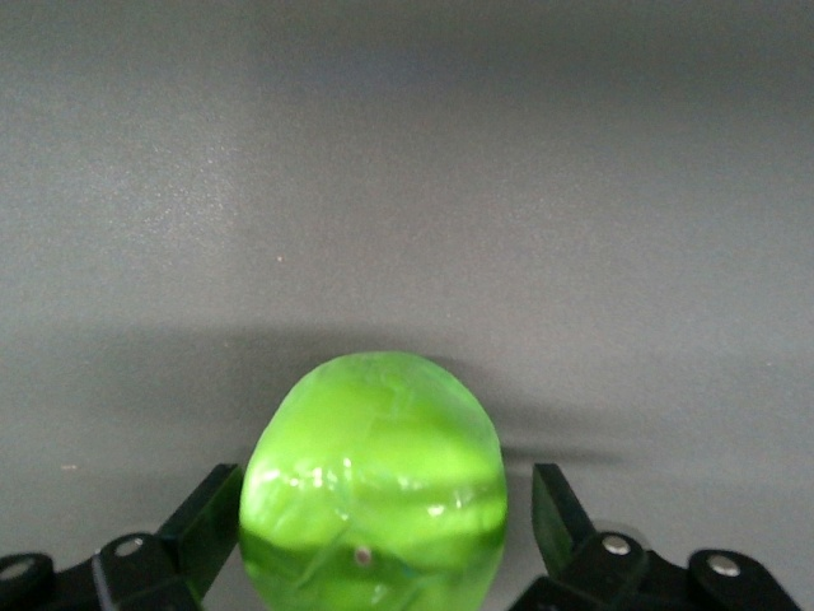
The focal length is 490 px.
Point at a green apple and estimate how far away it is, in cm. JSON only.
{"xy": [374, 503], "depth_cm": 10.8}
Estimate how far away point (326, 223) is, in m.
0.172
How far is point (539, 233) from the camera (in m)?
0.171
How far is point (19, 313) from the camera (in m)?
0.177
